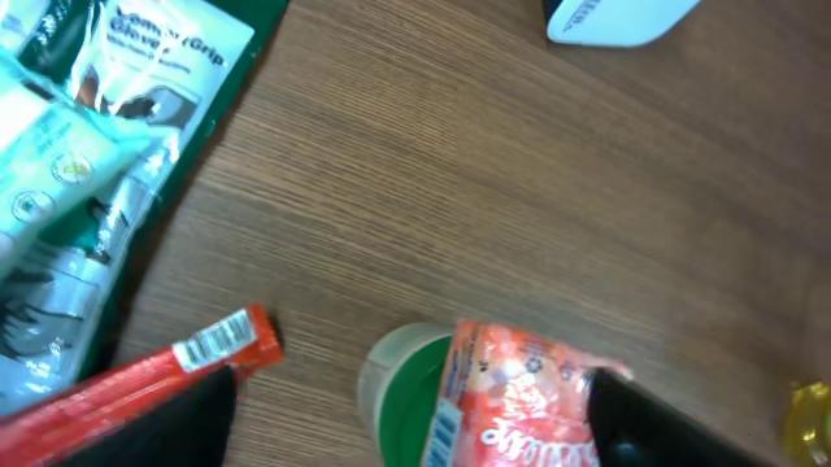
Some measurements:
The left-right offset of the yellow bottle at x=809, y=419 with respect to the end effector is 10 inches to the right.
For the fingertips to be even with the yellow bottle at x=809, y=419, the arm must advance 5 inches.
